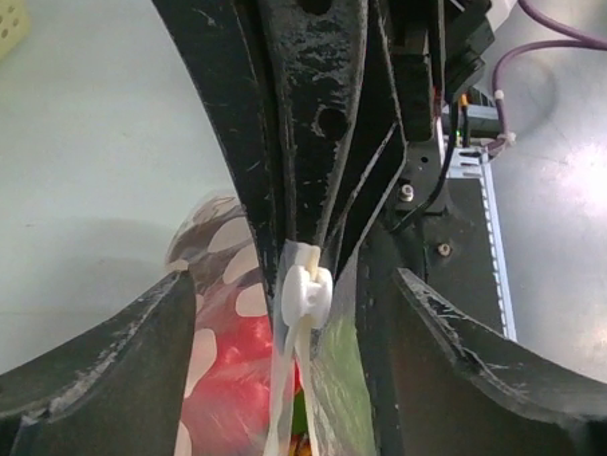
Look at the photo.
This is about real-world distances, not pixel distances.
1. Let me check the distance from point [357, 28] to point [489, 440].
Going straight from point [357, 28] to point [489, 440] covers 8.7 cm.
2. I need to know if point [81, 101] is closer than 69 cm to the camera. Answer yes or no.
yes
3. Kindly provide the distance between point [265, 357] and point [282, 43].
From point [265, 357] to point [282, 43] it is 13.5 cm.
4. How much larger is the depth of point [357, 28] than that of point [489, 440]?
Point [357, 28] sits deeper in the scene than point [489, 440], by 5.2 cm.
